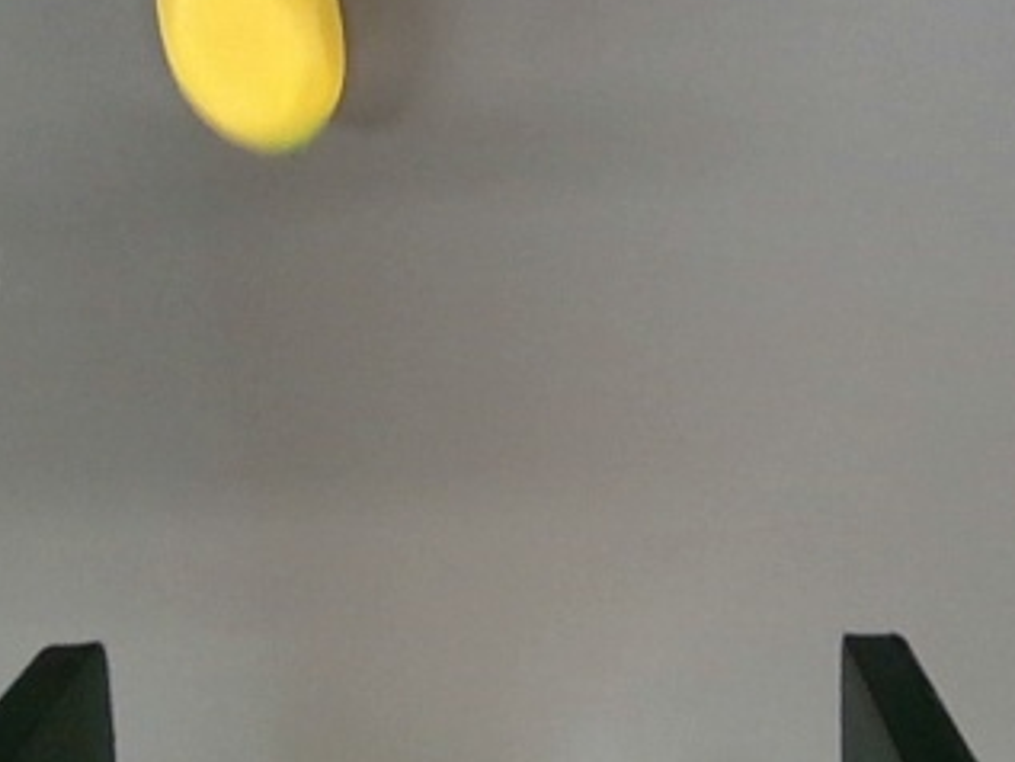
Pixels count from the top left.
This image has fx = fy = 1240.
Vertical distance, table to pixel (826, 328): 0.0 cm.
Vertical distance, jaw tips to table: 33.7 cm.
